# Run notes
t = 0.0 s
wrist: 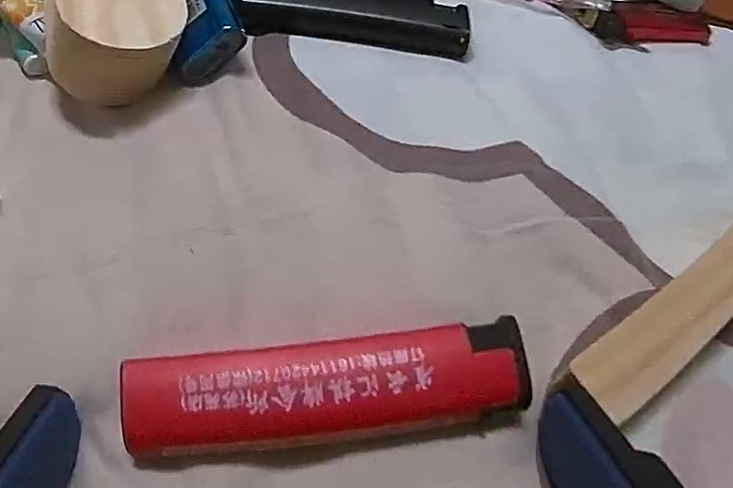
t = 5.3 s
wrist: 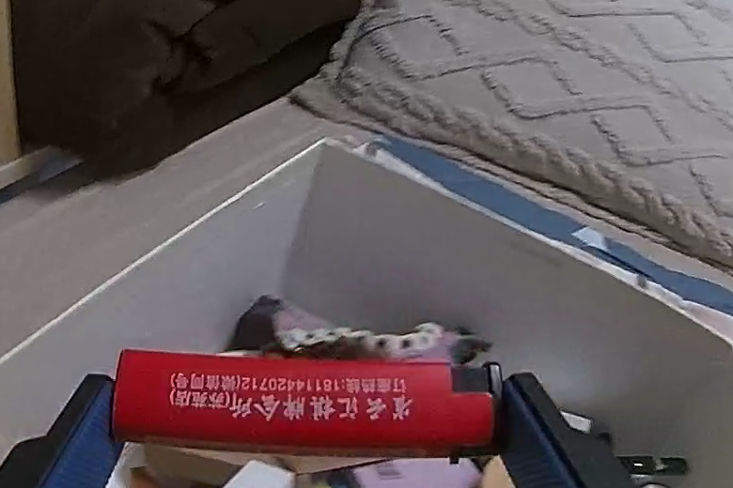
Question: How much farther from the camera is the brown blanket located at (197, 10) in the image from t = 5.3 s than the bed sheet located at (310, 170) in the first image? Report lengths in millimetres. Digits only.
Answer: 283

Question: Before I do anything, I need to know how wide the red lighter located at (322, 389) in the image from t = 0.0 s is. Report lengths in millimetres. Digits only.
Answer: 19

